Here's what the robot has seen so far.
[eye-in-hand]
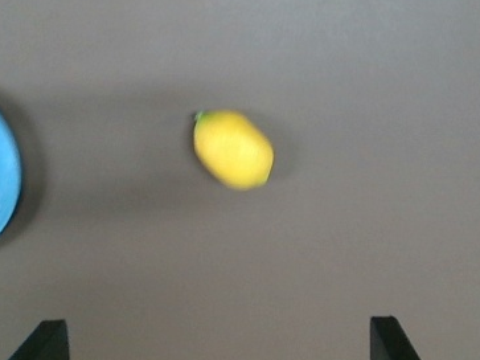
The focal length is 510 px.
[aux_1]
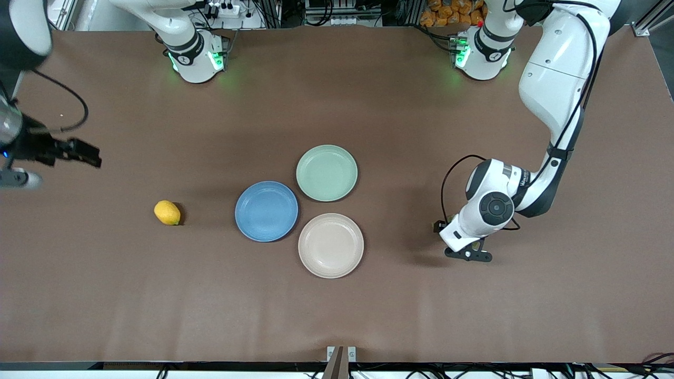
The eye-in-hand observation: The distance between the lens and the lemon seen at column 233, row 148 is 49 cm.
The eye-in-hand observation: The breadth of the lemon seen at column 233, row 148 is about 8 cm.
